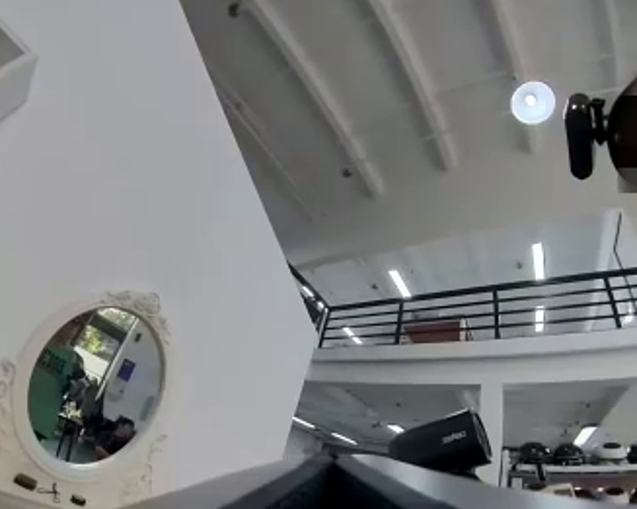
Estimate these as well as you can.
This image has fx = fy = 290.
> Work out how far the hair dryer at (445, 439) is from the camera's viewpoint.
10.9 inches.
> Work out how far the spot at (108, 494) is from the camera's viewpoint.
26.4 inches.
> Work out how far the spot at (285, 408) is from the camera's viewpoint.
58.6 inches.
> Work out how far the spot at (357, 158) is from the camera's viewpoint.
215.5 inches.
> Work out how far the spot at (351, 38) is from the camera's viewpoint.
171.3 inches.
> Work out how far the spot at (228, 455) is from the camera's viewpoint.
43.7 inches.
